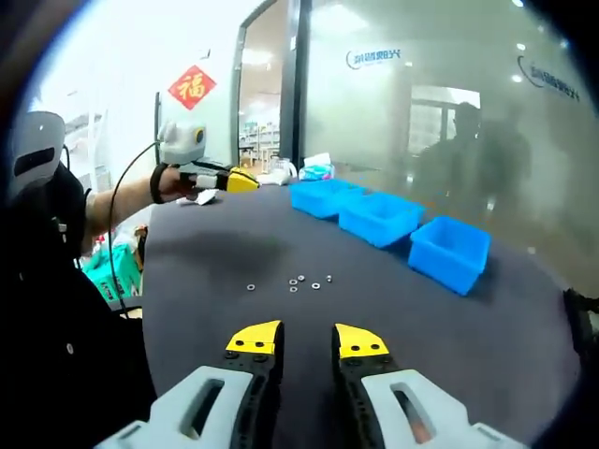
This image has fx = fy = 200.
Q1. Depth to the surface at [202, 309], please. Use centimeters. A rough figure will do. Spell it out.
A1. Eighteen centimetres

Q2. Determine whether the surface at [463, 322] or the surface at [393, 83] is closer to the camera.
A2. The surface at [463, 322]

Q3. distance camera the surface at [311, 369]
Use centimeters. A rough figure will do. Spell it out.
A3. Thirteen centimetres

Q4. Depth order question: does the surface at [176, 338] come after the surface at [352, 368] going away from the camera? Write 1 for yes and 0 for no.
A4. 1

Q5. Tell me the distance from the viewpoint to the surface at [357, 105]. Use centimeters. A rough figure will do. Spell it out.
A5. Sixty-two centimetres

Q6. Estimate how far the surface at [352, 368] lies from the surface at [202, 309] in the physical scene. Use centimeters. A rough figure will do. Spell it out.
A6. Eighteen centimetres

